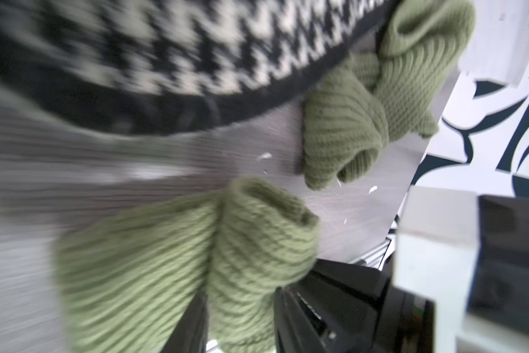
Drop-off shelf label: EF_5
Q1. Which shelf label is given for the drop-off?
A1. The drop-off shelf label is EF_5.

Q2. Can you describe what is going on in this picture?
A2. A black gripper is reaching down to green knitted fabric lying on a greyish surface. Another green knitted piece lies nearby, and a black-and-white item is at the top. Part of a white area with bold black shapes shows on the right.

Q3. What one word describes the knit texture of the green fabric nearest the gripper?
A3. Ribbed

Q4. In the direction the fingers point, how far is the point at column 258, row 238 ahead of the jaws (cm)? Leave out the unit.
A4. 2.4

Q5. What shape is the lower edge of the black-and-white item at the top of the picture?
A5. Its lower edge is a rounded curve.

